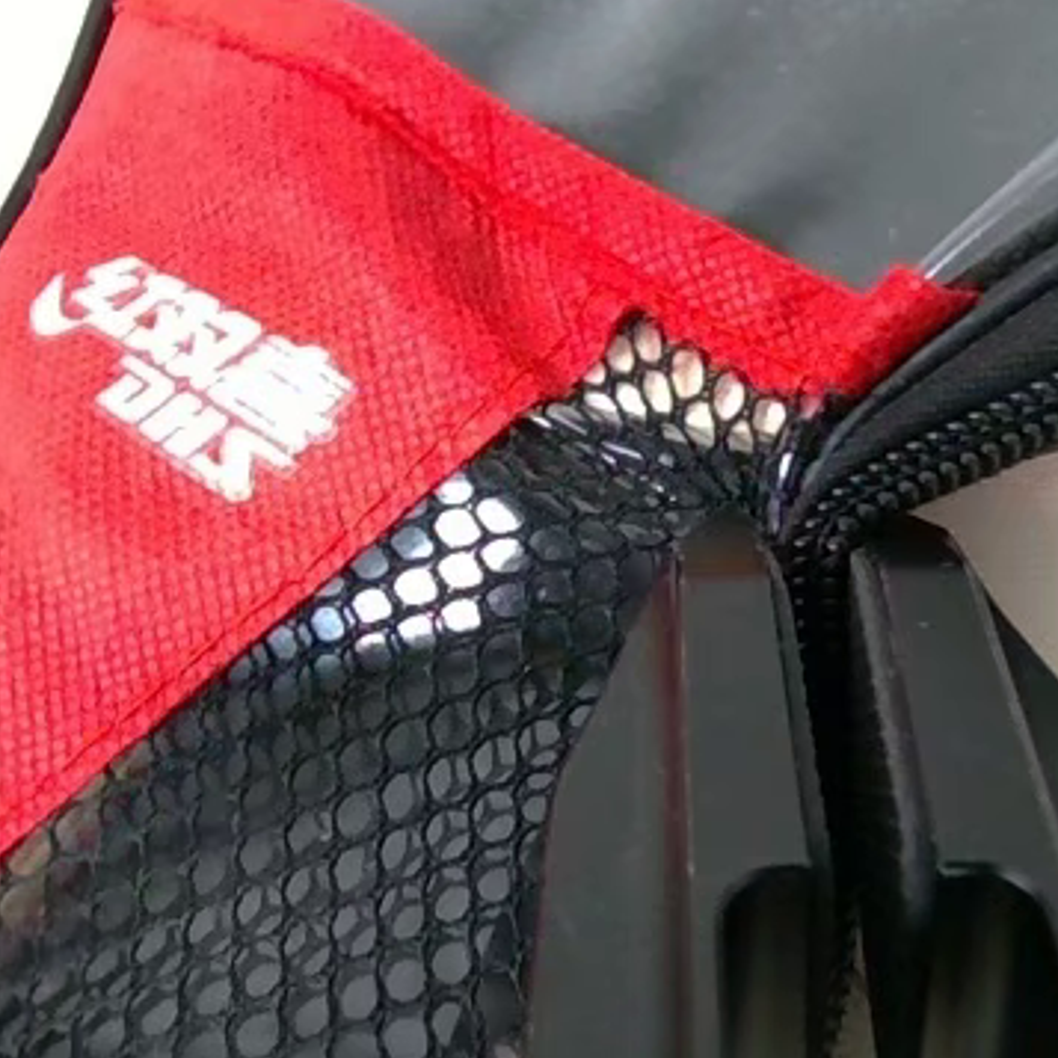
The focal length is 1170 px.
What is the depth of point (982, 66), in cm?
10.9
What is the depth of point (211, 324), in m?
0.113
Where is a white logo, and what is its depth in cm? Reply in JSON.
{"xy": [229, 398], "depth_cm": 10.9}
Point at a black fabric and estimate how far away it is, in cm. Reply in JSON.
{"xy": [262, 943], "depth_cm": 9.3}
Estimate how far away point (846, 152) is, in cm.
11.0
